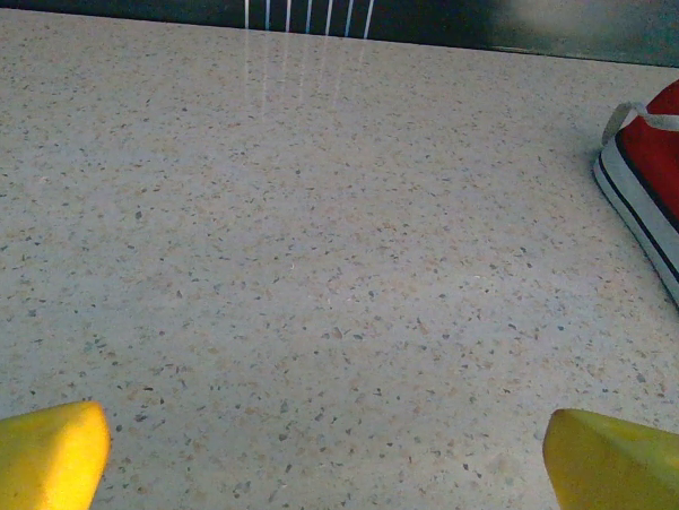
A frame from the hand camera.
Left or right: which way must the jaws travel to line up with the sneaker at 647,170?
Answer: right
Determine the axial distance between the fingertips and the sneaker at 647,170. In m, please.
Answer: 0.197m
